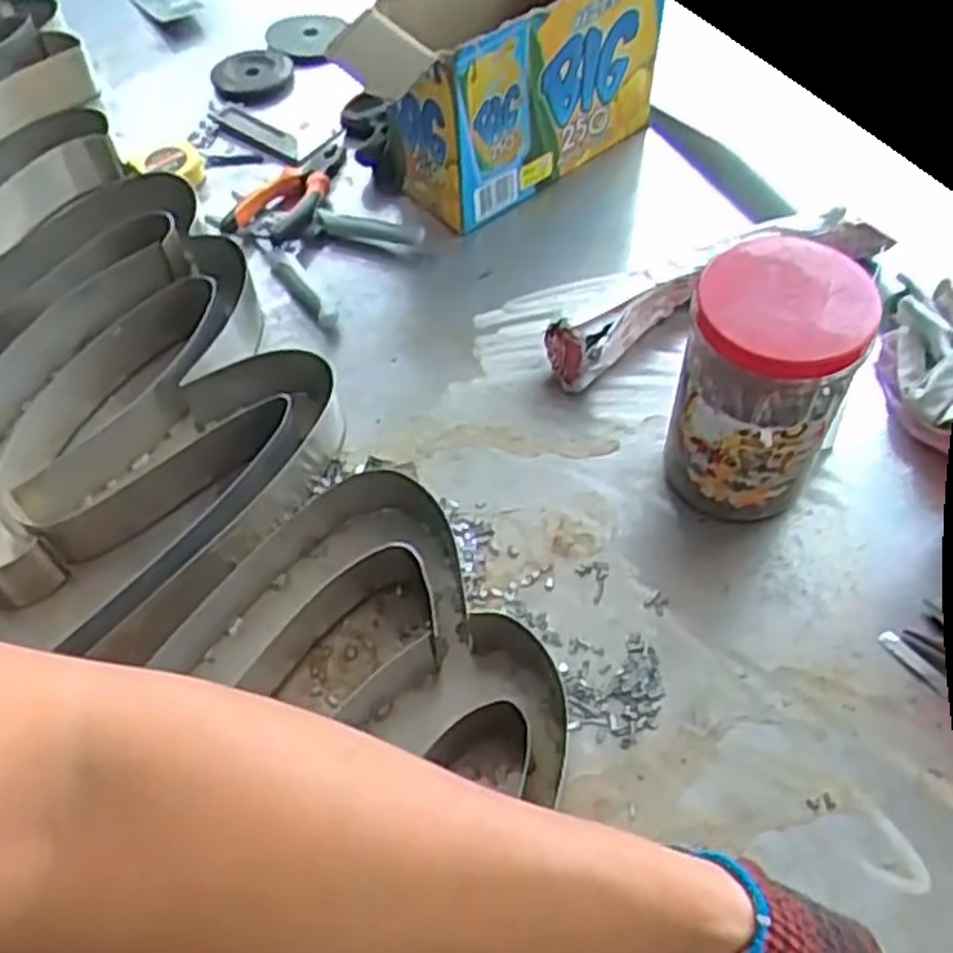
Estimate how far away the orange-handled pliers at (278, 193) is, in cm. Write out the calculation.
Edges: (221, 232), (344, 149)
Actual size parallel to the image plane ≈ 13.7 cm
Apparent size = √((344 - 221)² + (232 - 149)²) = 148 px
Focal length ≈ 920 px
Depth = focal length × actual size / apparent size = 920 × 13.7 / 148 = 85.2 cm
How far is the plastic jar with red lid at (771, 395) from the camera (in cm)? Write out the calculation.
Edges: (801, 237), (743, 522)
Actual size parallel to the image plane ≈ 18.7 cm
Apparent size = √((801 - 743)² + (522 - 237)²) = 291 px
Depth = focal length × actual size / apparent size = 920 × 18.7 / 291 = 59.1 cm
